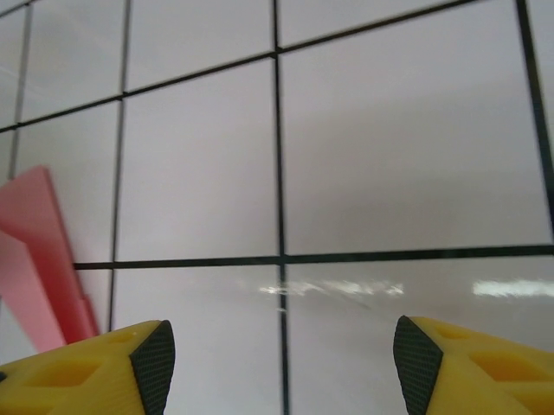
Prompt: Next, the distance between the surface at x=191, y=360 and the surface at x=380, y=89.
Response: 14.8 centimetres.

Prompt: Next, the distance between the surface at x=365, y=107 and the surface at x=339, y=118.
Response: 1.2 centimetres.

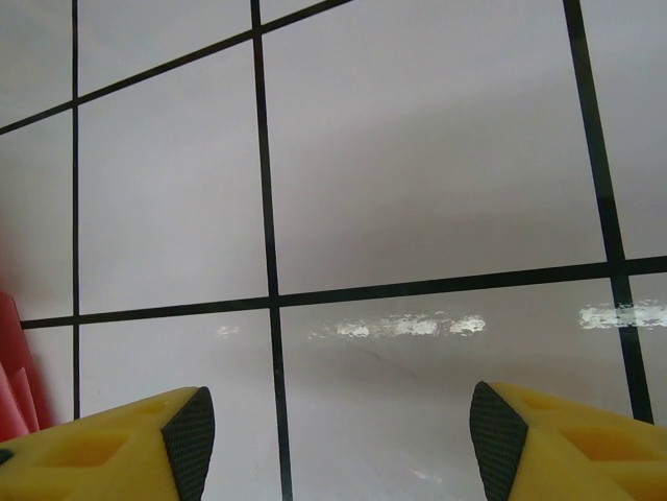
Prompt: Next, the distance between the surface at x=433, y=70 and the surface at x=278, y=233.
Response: 7.1 centimetres.

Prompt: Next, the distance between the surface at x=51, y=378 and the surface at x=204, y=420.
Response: 13.3 centimetres.

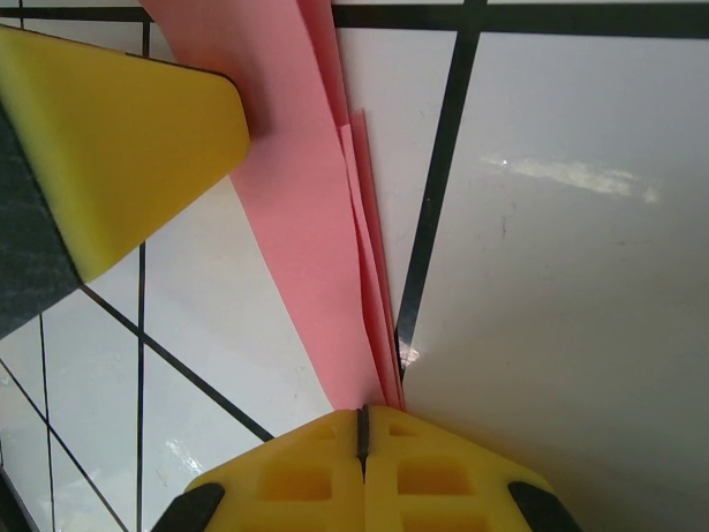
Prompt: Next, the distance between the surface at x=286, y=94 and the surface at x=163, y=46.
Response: 5.7 centimetres.

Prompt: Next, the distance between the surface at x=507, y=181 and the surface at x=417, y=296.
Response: 2.6 centimetres.

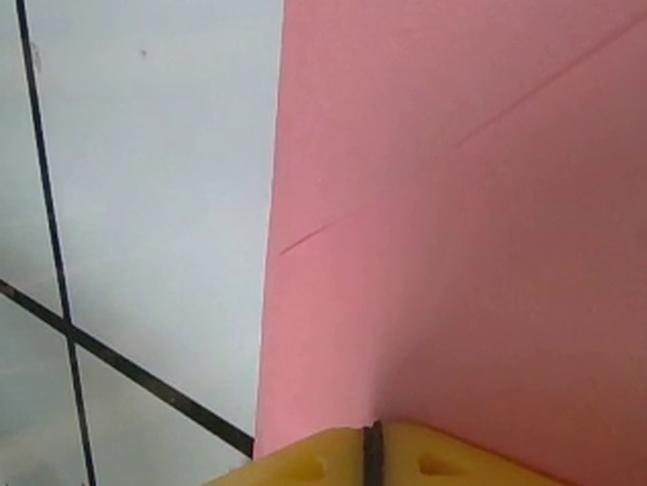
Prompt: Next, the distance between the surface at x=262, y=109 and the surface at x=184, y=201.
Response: 2.6 centimetres.

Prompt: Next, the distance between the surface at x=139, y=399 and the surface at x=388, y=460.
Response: 7.9 centimetres.

